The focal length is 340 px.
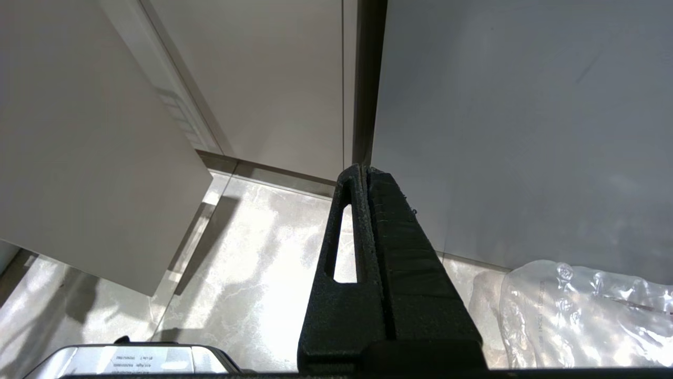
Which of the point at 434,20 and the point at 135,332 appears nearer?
the point at 434,20

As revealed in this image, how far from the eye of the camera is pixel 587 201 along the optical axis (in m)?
0.485

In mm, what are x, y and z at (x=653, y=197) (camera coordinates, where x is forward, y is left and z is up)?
(439, -419, -8)

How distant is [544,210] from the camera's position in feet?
1.751

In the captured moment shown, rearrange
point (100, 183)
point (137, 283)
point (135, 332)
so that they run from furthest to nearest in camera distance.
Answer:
point (135, 332) → point (137, 283) → point (100, 183)

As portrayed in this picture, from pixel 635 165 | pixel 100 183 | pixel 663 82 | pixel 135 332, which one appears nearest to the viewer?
pixel 663 82

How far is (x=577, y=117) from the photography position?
1.213 feet

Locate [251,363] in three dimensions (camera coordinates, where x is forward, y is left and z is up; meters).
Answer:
(0.788, 0.199, -0.405)

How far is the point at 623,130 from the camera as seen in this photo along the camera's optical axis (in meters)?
0.366

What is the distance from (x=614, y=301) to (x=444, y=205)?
1.245 ft

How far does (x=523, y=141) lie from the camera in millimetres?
425

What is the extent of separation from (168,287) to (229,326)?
7.43 inches

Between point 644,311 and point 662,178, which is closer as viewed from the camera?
point 662,178

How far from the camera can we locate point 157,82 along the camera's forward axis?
0.680 m

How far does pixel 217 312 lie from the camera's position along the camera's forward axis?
2.718ft

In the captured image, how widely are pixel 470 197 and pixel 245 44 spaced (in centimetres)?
44.2

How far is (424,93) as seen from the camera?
0.409 metres

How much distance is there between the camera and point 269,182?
3.147 ft

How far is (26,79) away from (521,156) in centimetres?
62.5

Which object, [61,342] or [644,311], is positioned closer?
[644,311]

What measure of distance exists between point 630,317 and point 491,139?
492 millimetres

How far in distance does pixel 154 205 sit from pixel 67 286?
1.387 feet

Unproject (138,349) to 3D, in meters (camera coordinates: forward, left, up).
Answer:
(0.538, 0.317, -0.254)
